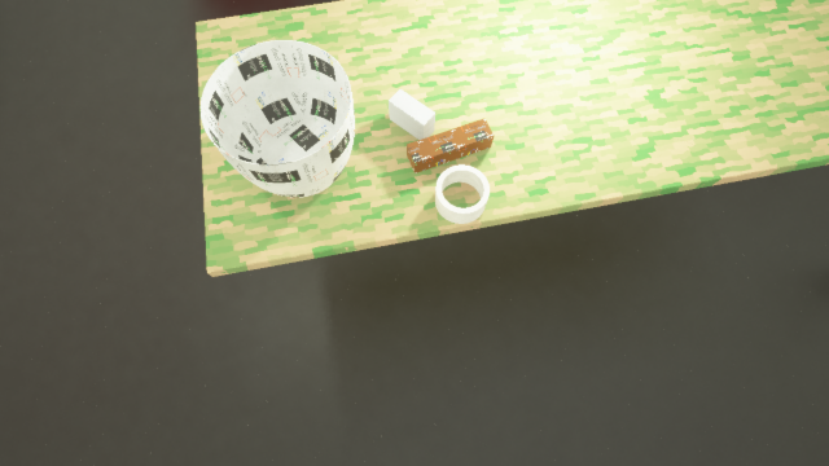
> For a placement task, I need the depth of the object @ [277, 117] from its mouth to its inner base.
approx. 18.2 cm
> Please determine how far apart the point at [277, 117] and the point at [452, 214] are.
approx. 39.7 cm
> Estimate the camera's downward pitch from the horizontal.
approx. 69 degrees
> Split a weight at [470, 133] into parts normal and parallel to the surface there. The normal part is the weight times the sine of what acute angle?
approx. 90 degrees
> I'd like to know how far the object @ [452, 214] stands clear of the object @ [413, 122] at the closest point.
approx. 9.4 cm
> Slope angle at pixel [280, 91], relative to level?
approx. 77 degrees
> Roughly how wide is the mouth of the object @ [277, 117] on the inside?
approx. 23.6 cm
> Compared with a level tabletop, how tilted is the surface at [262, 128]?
approx. 67 degrees
